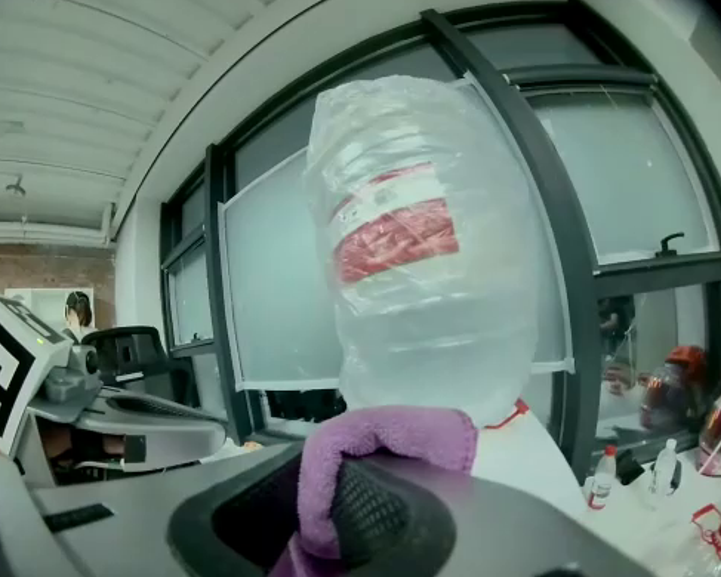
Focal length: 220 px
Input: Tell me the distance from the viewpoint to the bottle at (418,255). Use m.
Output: 0.208 meters
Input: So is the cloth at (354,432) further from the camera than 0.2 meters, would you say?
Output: no
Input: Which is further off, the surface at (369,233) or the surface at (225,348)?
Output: the surface at (225,348)
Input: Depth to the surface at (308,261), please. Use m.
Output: 1.057 meters
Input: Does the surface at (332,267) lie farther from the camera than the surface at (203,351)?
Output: no
